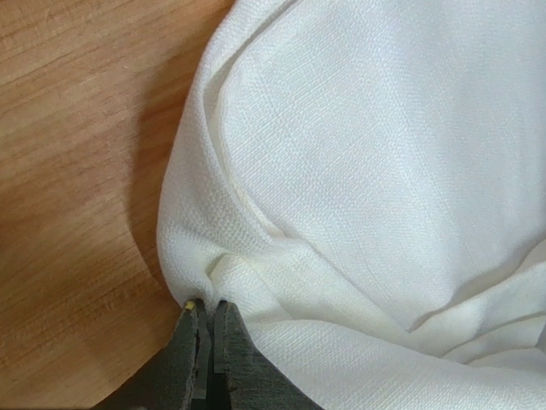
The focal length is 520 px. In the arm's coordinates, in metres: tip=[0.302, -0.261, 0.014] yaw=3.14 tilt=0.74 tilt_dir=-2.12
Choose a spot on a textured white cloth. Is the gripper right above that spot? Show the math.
Textured white cloth: pixel (430, 179)
Where the gripper would land: (203, 309)
Error right in the picture ≈ 0.086 m
Error up in the picture ≈ 0.034 m
Picture right, in the arm's axes = (cos(yaw), sin(yaw)) = (cos(3.14), sin(3.14)) = (-1.000, 0.002)
Picture up, in the arm's axes = (-sin(yaw), cos(yaw)) = (-0.002, -1.000)
Move = error right · picture right + error up · picture up = 0.086 · (-1.000, 0.002) + 0.034 · (-0.002, -1.000) = (-0.086, -0.034) m
Goal = tip + move = (0.302, -0.261) + (-0.086, -0.034) = (0.216, -0.295) m
Distance to move = √((-0.086)² + (-0.034)²) = 0.092 m
Lined up (within 0.02 m)? 0.092 ≥ 0.02, so no
